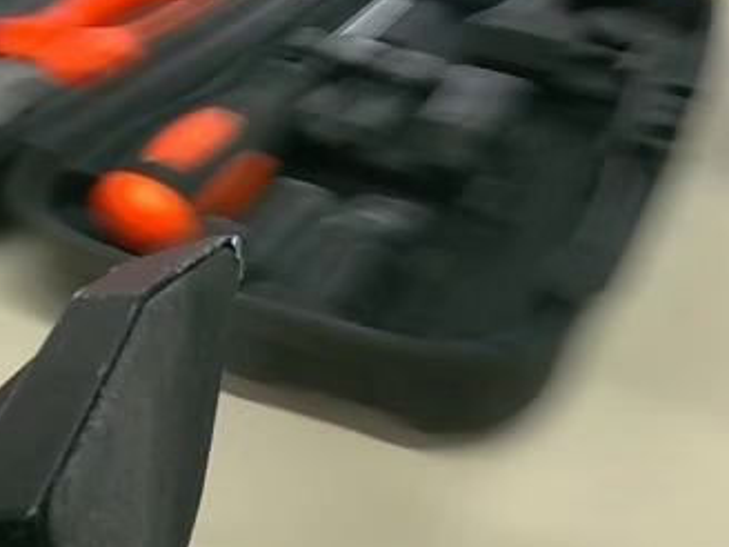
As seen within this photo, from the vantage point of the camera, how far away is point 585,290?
0.647 feet

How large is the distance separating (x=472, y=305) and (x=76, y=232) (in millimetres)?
94

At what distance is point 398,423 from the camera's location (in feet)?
0.610

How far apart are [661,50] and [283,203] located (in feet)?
0.478

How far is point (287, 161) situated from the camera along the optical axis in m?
0.256

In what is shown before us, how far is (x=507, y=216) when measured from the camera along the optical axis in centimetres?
23.1

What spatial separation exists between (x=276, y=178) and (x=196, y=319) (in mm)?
162

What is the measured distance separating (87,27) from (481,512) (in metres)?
0.199

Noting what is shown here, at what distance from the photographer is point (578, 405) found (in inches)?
7.41

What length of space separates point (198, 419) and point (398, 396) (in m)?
0.091

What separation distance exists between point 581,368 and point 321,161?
0.100 m

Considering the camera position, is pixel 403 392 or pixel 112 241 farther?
pixel 112 241

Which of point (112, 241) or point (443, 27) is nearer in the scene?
point (112, 241)

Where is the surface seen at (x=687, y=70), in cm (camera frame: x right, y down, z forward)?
(10.3, -6.5, 26.8)

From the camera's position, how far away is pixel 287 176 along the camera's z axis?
0.822ft

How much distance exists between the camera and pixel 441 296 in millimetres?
203

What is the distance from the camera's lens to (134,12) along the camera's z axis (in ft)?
0.971

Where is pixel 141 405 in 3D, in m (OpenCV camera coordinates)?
(-0.018, 0.011, 0.075)

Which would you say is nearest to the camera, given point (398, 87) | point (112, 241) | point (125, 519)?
point (125, 519)

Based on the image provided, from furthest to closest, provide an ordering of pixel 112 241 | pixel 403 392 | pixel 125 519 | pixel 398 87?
pixel 398 87
pixel 112 241
pixel 403 392
pixel 125 519

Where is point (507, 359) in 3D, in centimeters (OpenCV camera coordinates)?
(2.9, 1.7, 17.6)

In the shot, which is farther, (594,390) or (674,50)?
(674,50)

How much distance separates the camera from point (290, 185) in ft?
0.761
